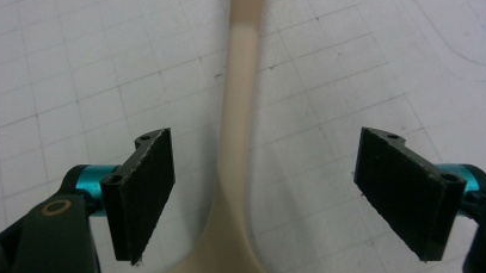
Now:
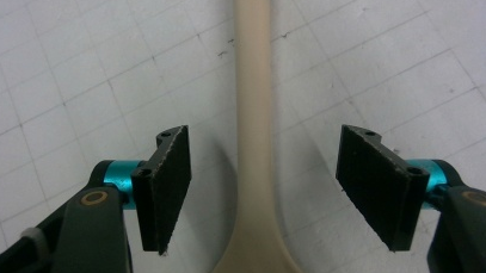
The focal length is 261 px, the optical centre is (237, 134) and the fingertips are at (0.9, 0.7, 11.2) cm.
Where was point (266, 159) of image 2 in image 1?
[242, 167]
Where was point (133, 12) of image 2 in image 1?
[148, 33]
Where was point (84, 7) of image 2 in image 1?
[107, 24]
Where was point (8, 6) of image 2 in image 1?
[44, 15]
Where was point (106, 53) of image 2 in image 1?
[120, 63]
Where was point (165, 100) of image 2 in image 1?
[164, 108]
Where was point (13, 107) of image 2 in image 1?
[33, 99]
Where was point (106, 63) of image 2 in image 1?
[119, 72]
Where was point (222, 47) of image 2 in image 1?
[219, 70]
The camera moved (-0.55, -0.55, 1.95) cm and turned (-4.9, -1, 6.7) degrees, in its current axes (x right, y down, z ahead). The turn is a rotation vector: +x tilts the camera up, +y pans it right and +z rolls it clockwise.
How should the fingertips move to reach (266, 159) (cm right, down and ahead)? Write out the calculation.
Match in image 1: (242, 167)
Lens distortion: small
With the camera's turn undone = (242, 167) rotated by (4.9, 1, -6.7) degrees = (249, 144)
Shift in x = 249 − 266 = -17 px
Pixels from centre = 249 − 237 = 12 px
Depth = (focal length × move right − pixels from centre × move ahead) / shift = (261 × (-0.55) − 12 × 1.95) / (-17) = (-143.55 − 23.4) / (-17) = -166.95 / (-17) = 9.8 cm
Right of the camera = (x − centre x) × depth / focal length = (266 − 237) × 9.8 / 261 = 1.1 cm
Down from the camera = (y − centre y) × depth / focal length = (159 − 134) × 9.8 / 261 = 0.9 cm
From the fingertips = (right, down, depth) − fingertips = (1.1, 0.9, 9.8) − (0.9, 0.7, 11.2) = (0.2, 0.2, -1.4) cm
If I closed now, would that point be between the fingertips? yes
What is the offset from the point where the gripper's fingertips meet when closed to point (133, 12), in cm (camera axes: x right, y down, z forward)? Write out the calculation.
Match in image 1: (148, 33)
Lens distortion: small
With the camera's turn undone = (148, 33) rotated by (4.9, 1, -6.7) degrees = (137, 19)
Shift in y = 19 − 12 = 7 px, too small to triangulate
Depth ≈ 12.6 cm
Right of the camera = (x − centre x) × depth / focal length = (133 − 237) × 12.6 / 261 = -5.0 cm
Down from the camera = (y − centre y) × depth / focal length = (12 − 134) × 12.6 / 261 = -5.9 cm
From the fingertips = (right, down, depth) − fingertips = (-5.0, -5.9, 12.6) − (0.9, 0.7, 11.2) = (-5.9, -6.6, 1.4) cm
If I closed now, would that point be between the fingertips? no
